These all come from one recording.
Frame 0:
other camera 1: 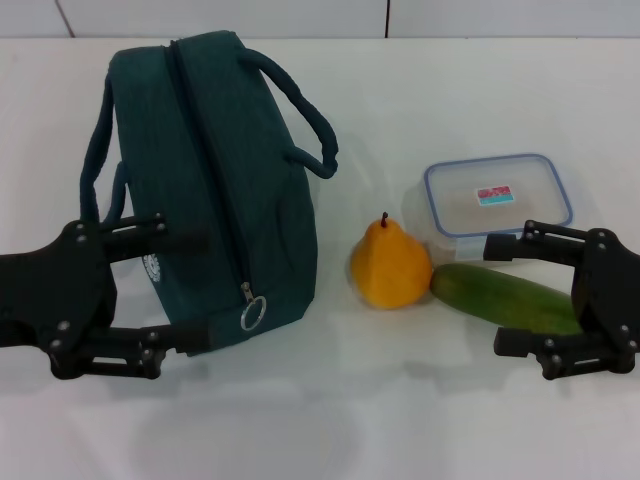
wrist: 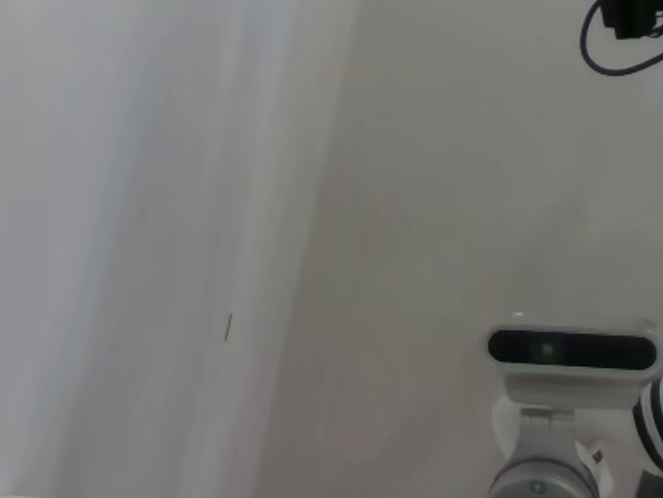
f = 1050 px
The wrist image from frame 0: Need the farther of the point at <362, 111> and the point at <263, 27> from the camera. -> point at <362, 111>
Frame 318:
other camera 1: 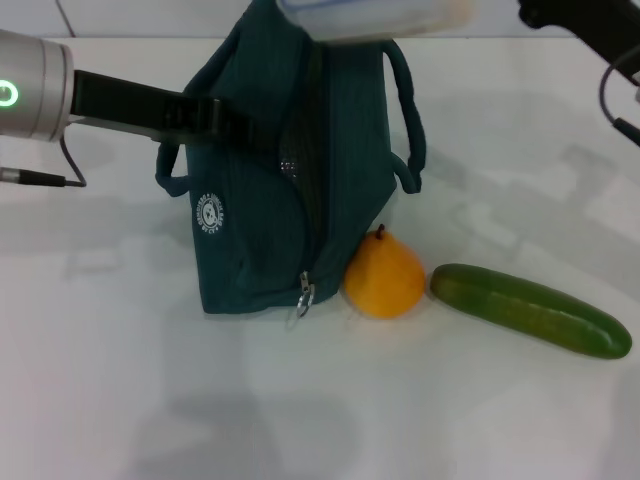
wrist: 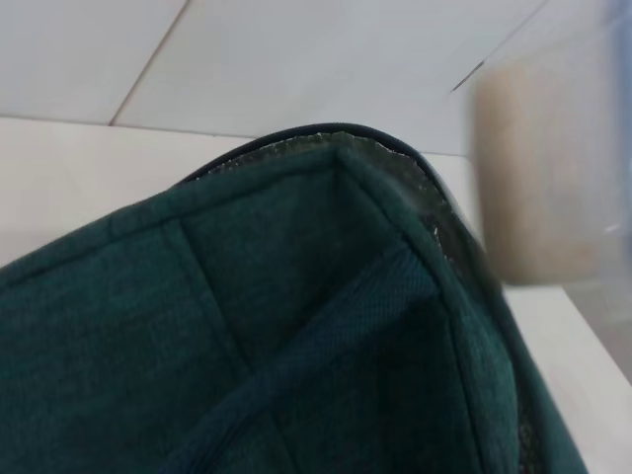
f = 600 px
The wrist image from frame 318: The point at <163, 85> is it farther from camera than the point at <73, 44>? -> yes
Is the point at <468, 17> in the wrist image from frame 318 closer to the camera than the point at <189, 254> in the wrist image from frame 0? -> yes
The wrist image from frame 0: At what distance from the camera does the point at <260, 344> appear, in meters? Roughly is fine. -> 1.7
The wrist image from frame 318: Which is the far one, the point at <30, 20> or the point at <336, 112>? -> point at <336, 112>
